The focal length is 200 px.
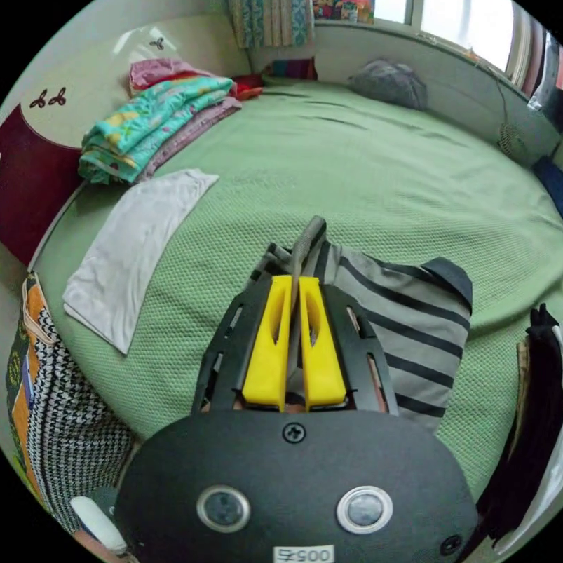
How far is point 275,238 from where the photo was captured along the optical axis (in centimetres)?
24.5

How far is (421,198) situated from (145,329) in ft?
1.53

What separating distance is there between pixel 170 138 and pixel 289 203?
42.9 centimetres

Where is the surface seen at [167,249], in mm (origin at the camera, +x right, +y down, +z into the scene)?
(-168, -47, 259)

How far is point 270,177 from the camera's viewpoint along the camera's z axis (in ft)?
1.02

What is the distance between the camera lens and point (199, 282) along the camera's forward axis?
230mm

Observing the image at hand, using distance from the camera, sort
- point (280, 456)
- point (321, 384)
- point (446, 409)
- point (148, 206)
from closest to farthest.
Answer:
point (280, 456) → point (321, 384) → point (446, 409) → point (148, 206)

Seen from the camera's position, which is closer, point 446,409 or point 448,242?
point 446,409

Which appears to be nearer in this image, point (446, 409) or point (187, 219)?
point (446, 409)

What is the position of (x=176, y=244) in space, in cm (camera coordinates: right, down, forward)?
(-15.2, -5.3, 26.0)

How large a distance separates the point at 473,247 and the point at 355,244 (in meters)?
0.21

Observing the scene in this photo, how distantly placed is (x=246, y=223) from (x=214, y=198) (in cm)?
9.5

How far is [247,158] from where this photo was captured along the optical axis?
14.03 inches

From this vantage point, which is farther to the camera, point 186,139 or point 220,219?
point 186,139

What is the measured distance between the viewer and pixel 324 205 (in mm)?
267

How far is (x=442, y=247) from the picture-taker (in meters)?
0.22

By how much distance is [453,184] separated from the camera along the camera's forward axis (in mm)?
286

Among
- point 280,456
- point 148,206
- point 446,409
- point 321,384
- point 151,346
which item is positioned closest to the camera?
point 280,456

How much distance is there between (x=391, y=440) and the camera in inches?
1.50

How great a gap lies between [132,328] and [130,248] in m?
0.14

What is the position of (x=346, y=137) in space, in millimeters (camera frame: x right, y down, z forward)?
(145, -340, 375)

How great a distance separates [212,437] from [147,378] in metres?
0.23

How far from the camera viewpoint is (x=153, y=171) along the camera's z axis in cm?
38.7
